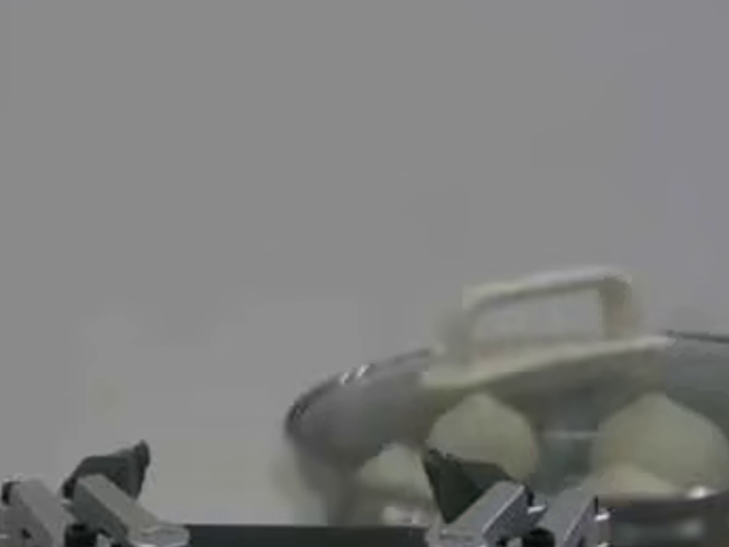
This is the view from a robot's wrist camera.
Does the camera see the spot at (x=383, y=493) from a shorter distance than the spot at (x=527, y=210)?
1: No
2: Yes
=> 2
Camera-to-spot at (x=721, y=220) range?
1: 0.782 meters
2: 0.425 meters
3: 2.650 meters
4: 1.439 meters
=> 1
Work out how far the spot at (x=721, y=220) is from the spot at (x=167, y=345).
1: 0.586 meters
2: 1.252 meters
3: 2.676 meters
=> 1
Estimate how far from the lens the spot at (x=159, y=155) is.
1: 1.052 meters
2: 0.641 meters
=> 2
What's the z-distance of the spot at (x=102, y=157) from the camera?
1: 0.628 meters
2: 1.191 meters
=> 1
